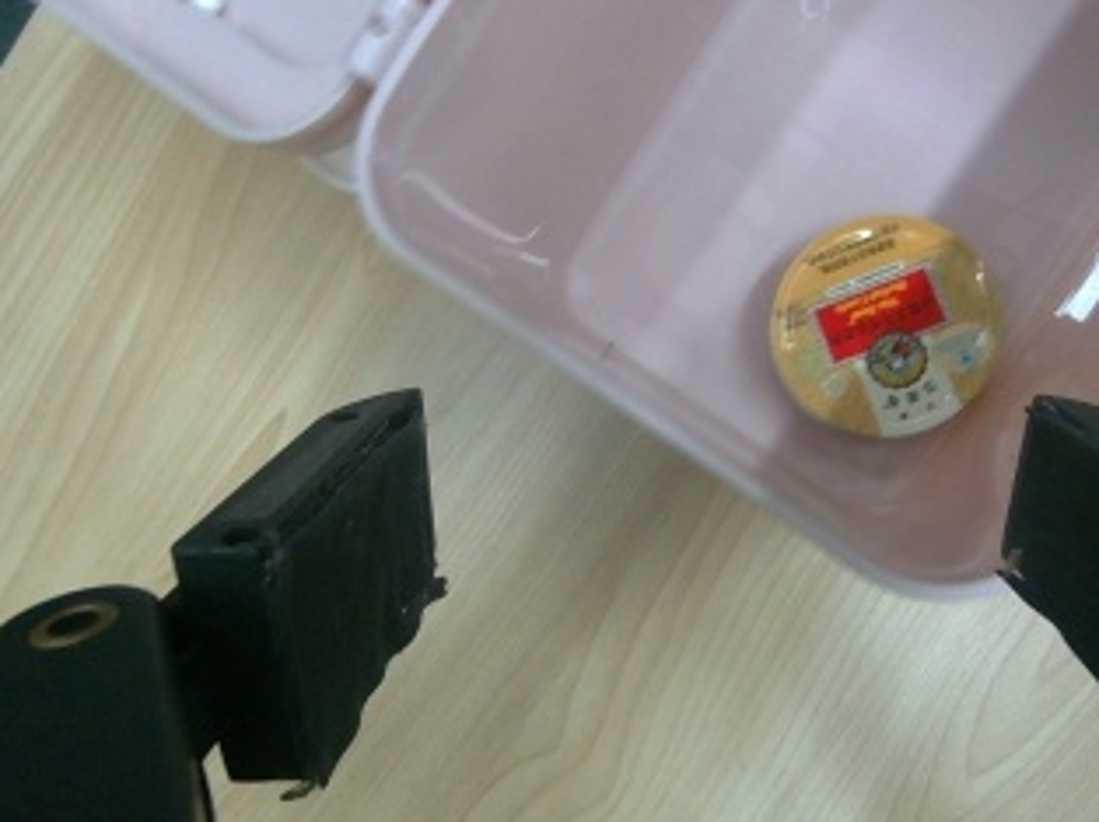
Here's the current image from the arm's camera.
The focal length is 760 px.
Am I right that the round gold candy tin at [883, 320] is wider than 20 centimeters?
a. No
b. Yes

a

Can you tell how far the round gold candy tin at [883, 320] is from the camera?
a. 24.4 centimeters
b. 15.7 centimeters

a

